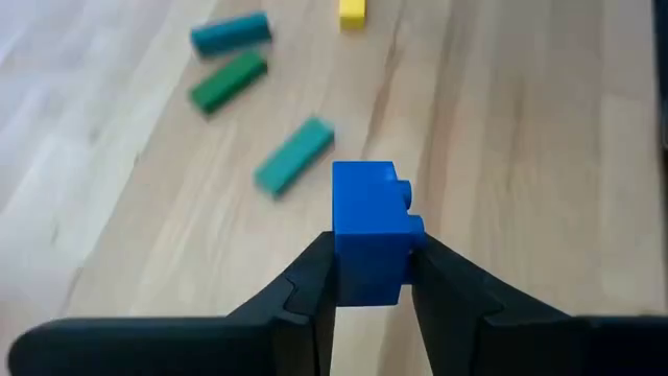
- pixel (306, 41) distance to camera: 328 mm.
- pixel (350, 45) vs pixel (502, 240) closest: Pixel (502, 240).
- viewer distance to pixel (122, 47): 337 mm.
